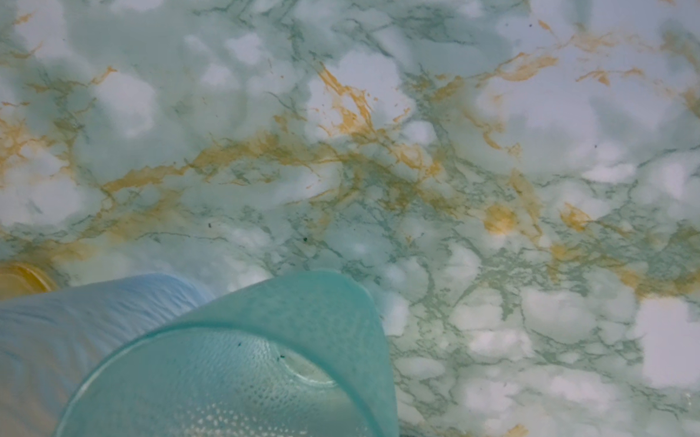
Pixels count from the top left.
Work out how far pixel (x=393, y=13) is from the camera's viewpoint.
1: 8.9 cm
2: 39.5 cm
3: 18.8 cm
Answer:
3
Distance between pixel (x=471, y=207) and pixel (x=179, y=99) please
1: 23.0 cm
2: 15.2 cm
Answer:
2
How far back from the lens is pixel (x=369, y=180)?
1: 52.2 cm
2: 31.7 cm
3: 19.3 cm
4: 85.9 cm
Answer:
3
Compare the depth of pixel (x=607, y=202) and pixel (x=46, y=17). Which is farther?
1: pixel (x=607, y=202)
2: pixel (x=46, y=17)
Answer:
2
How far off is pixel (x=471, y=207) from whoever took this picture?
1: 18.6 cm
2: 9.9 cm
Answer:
1
